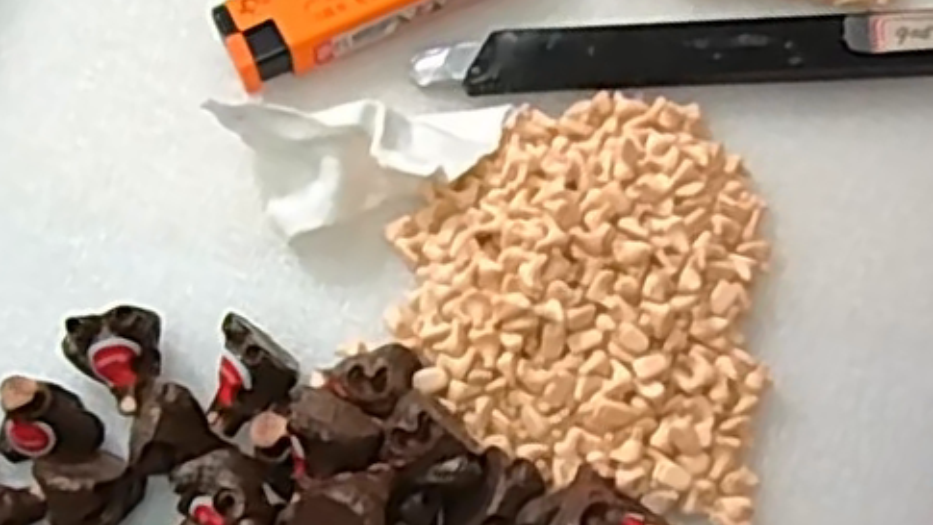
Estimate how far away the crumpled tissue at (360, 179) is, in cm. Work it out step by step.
Endpoints: (207, 114), (514, 114)
Real span ≈ 7.0 cm
Span in the image = 514 − 207 = 307 px
Focal length ≈ 1160 px
Depth = focal length × real span / span in the image = 1160 × 7.0 / 307 = 26.4 cm
